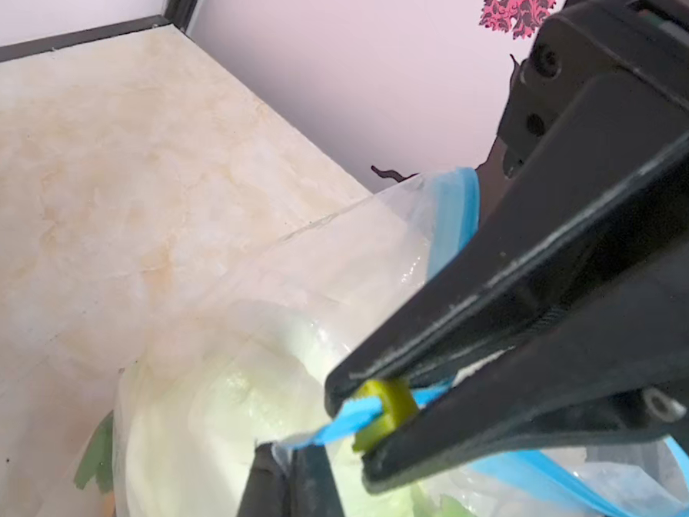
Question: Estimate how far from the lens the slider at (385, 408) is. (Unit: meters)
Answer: 0.095

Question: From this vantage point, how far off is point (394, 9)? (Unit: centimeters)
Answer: 63.7

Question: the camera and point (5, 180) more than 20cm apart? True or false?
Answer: True

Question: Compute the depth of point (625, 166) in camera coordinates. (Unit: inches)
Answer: 3.8

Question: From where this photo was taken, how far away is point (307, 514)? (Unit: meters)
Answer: 0.078

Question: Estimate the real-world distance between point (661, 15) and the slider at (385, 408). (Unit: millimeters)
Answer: 97

